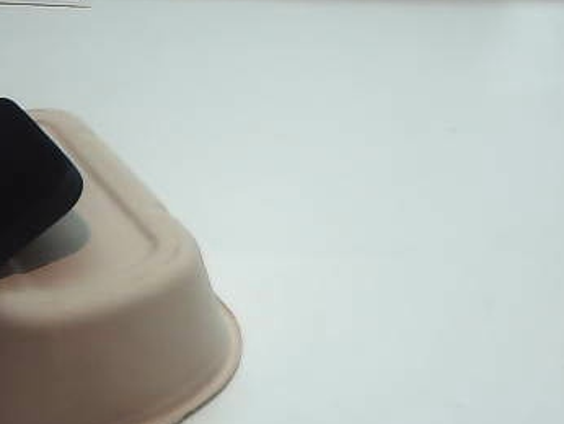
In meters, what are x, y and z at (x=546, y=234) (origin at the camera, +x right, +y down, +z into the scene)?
(0.134, 0.011, 0.381)

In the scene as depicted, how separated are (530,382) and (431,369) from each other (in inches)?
1.52

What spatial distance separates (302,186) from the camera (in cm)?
40.4

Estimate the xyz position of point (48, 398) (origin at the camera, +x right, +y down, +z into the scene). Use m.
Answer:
(-0.077, 0.062, 0.244)

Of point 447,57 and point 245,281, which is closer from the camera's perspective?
point 245,281

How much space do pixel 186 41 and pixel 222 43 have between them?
0.028 meters

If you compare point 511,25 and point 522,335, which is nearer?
point 522,335

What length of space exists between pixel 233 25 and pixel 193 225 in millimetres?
275

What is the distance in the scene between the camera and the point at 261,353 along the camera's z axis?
0.300m

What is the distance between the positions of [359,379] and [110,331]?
102mm

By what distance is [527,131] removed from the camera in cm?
47.1

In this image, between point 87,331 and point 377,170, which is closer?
point 87,331

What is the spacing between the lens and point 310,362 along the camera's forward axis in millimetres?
297

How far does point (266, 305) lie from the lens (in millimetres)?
324

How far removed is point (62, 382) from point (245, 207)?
16.2 cm

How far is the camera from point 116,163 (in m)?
0.320

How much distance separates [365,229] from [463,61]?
0.239m

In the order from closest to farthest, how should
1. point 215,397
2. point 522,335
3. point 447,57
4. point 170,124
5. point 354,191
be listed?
point 215,397, point 522,335, point 354,191, point 170,124, point 447,57

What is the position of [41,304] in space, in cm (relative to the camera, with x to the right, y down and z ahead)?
(-7.9, 3.0, 24.1)

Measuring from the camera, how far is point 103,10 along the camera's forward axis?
0.607 m

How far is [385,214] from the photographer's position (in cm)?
38.6

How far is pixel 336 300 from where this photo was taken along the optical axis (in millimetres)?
329

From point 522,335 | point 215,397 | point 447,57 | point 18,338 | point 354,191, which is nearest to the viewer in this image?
point 18,338
